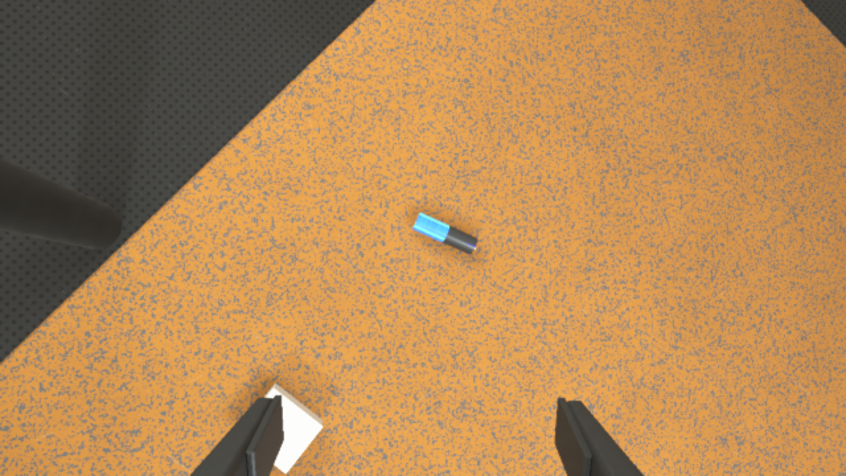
Is the battery to the gripper's left or to its right? Answer in a sentence. To reach the battery, the hand has to go right.
The block is on the left or the right of the end effector? Answer in a sentence. Relative to the end effector, the block falls on the left.
Am I to the right of pixel <536, 176>, meaning I should slide left? (Y/N) N
how far from pixel <431, 329> are the gripper tips right now
Answer in a sentence. Measured from the fingertips, pixel <431, 329> is 28.8cm away.
Pixel <398, 49>: how do the jaws need to move on all three axes to get there? Answer in a sentence. The hand-frame displacement from the fingertips to pixel <398, 49> is 1.9cm left, 11.7cm up and 34.0cm forward.
If I want the jaws centered on the block vertically in the wrist view, how far up or down do I go? Answer in a sentence. Aligning the fingers with the block, as seen in the wrist camera, takes a vertical move of 13.9cm down.
Given the gripper's current pointing direction, how far ahead of the fingertips is the battery? Answer in a sentence. In the pointing direction, the distance still to close between the jaws and the battery is 28.5cm.
